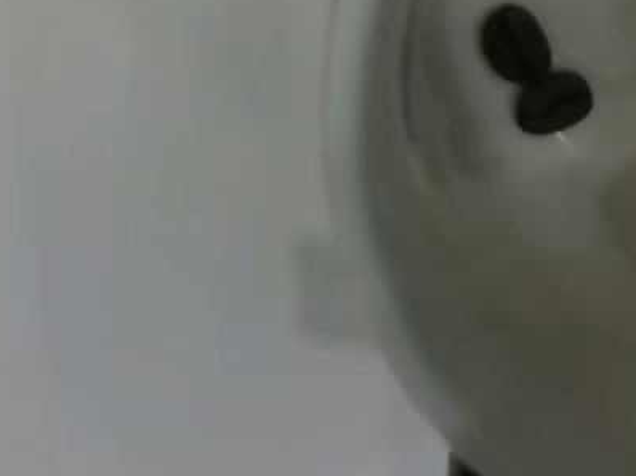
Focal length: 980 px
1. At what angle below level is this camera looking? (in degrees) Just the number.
62
